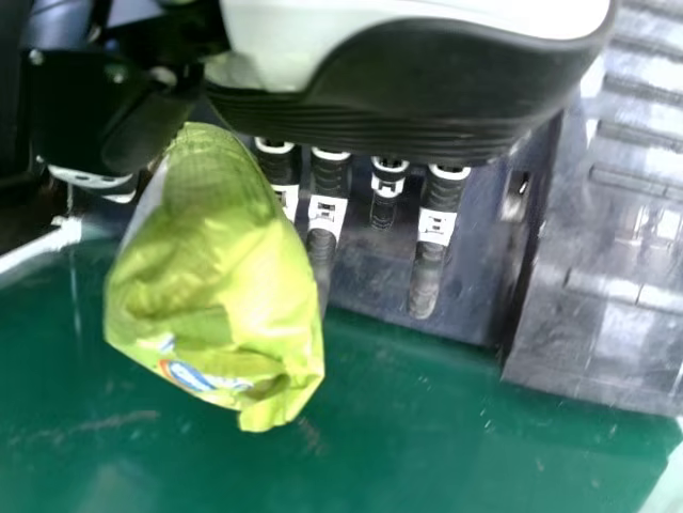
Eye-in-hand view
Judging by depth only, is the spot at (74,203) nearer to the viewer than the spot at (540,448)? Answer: No
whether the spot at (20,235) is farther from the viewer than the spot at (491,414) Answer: Yes
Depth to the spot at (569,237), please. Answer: 14.7 centimetres
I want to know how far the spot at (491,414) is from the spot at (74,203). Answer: 35.3 centimetres
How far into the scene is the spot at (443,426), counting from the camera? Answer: 14.8 centimetres
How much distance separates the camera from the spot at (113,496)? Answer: 8.4 centimetres
